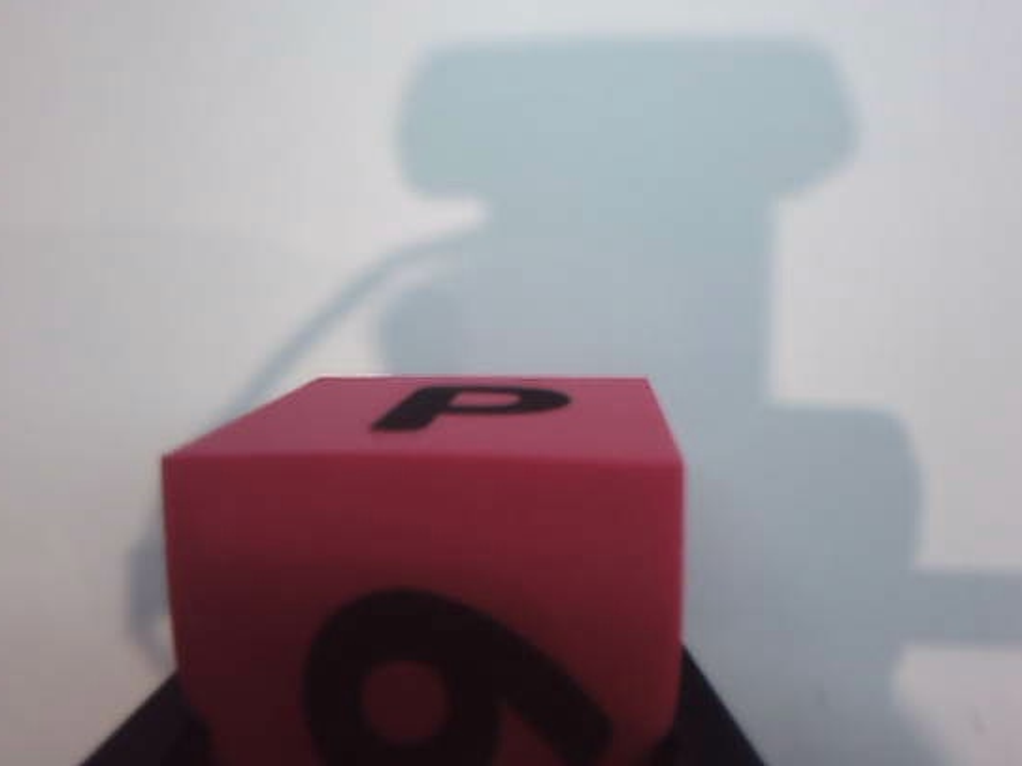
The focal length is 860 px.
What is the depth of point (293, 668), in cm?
8.0
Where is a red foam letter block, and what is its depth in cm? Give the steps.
Pixel: (423, 568)
Edges: (168, 571), (679, 571)
Apparent span = 679 - 168 = 511 px
Real span ~ 4.7 cm
Distance from the camera = focal length * real span / apparent span = 860 * 4.7 / 511 = 7.9 cm
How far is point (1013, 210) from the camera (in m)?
0.154
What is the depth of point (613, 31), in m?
0.157
